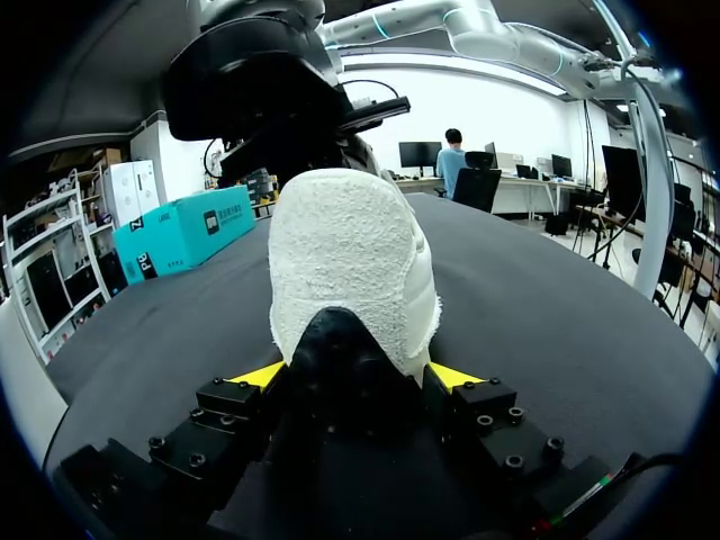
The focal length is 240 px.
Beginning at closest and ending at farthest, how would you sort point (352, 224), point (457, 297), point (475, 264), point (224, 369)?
point (352, 224), point (224, 369), point (457, 297), point (475, 264)

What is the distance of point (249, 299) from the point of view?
260 millimetres

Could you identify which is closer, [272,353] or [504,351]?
[504,351]

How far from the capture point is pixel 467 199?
1.91m

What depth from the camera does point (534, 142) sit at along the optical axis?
269.6 cm

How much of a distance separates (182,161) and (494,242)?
4219 mm

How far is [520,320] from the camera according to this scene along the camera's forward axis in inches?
6.27

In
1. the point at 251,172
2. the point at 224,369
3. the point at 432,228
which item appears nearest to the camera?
the point at 251,172

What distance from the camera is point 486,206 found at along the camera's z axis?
1.95 metres

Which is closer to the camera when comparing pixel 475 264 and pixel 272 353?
pixel 272 353

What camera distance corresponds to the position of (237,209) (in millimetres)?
644

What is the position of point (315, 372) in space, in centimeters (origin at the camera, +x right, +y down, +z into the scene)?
(-1.6, 3.6, 8.2)

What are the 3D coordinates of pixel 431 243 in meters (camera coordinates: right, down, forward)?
(0.114, -0.050, 0.353)

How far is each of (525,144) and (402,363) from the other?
4.41 metres

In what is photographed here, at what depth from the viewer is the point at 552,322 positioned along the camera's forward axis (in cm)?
14.5

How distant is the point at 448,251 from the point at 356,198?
267mm

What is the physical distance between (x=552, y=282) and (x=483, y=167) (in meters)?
2.03

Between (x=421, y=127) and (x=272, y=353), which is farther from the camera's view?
(x=421, y=127)

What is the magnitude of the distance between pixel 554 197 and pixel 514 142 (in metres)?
1.14

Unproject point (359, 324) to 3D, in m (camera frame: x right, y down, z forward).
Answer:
(0.001, 0.017, 0.081)

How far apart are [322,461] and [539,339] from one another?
0.539ft

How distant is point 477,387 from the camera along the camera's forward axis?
6.7cm

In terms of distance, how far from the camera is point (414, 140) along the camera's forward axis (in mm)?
2836
